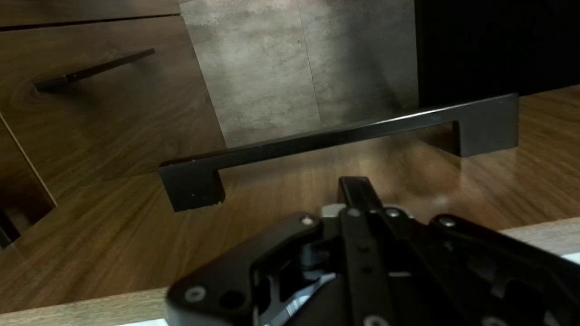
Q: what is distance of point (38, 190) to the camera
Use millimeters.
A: About 306 millimeters from the camera.
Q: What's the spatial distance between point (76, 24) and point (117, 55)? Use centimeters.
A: Roughly 7.4 centimeters in a straight line.
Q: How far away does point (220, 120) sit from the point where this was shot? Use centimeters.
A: Its depth is about 95.6 centimeters.
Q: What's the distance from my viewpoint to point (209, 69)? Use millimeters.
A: About 903 millimeters from the camera.
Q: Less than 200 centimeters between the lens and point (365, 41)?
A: yes
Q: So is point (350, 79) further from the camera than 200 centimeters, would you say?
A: no
